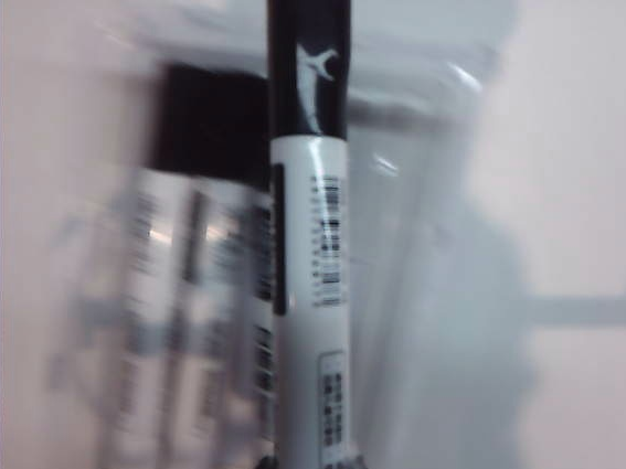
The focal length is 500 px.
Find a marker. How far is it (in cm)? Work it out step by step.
Location: (309, 30)
Edges: (275, 264), (347, 264)
Size in the image = 347 - 275 = 72 px
True size ≈ 1.3 cm
Depth = focal length × true size / size in the image = 500 × 1.3 / 72 = 9.0 cm
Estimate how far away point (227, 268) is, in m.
0.15
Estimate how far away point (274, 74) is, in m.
0.09
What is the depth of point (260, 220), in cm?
14.6
